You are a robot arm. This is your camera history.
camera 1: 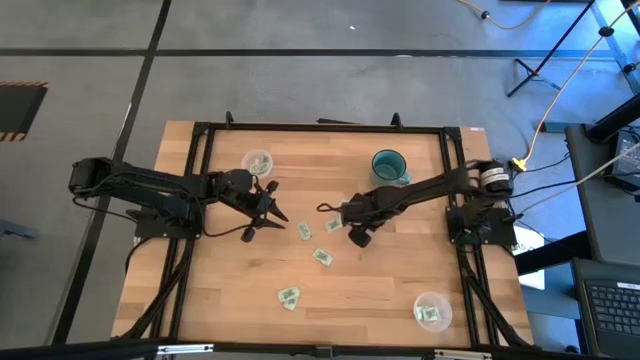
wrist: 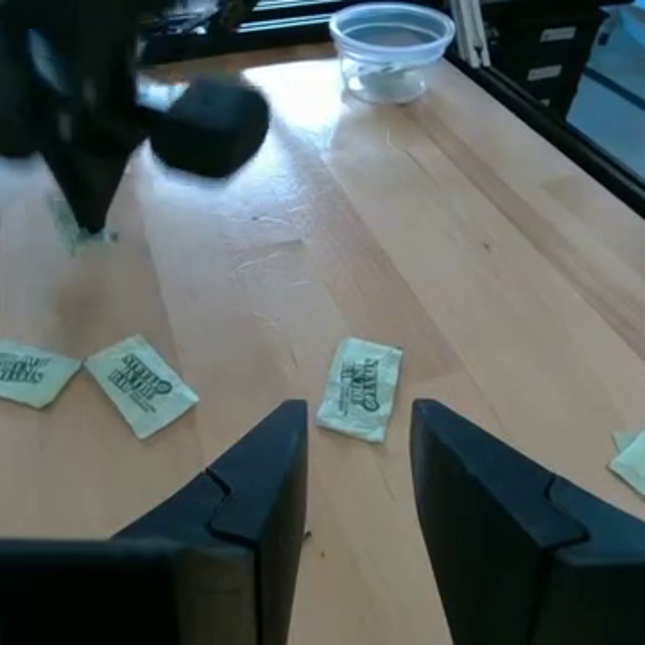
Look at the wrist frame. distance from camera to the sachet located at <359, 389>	29.3 centimeters
